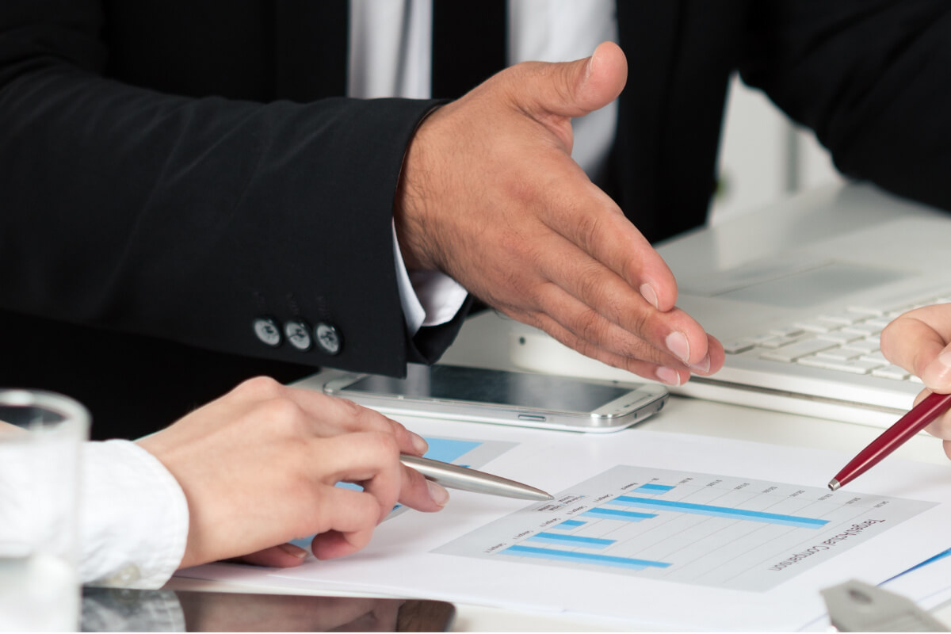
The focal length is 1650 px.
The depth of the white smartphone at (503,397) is 68 centimetres.
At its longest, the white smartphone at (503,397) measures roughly 14 centimetres.
